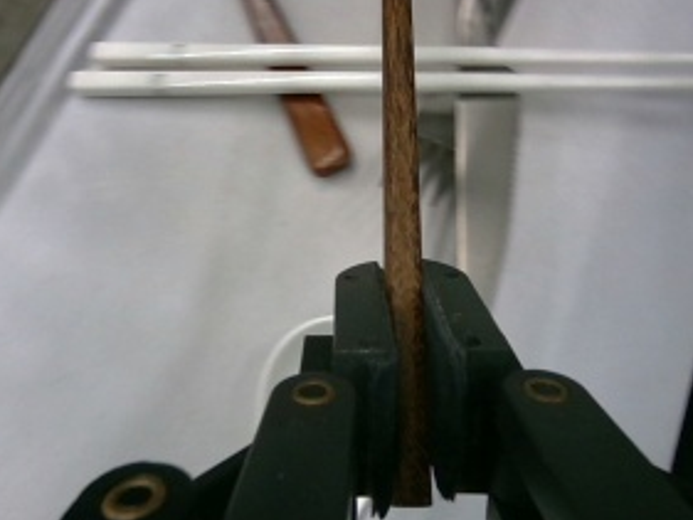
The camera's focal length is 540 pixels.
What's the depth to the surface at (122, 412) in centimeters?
16.6
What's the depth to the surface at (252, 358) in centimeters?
17.1
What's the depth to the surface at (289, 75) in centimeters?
18.7
